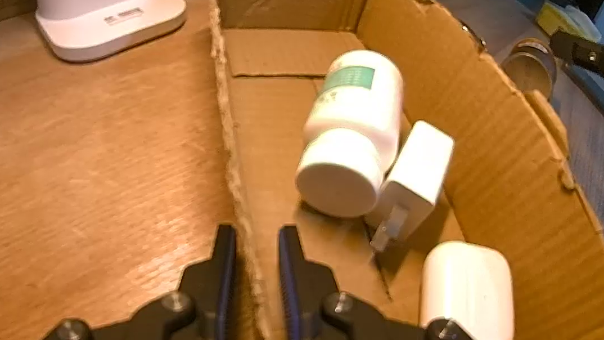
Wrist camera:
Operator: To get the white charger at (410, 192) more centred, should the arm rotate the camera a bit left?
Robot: No.
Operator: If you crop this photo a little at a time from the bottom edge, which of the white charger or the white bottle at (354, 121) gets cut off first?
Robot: The white charger.
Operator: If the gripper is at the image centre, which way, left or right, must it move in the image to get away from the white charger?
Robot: Left.
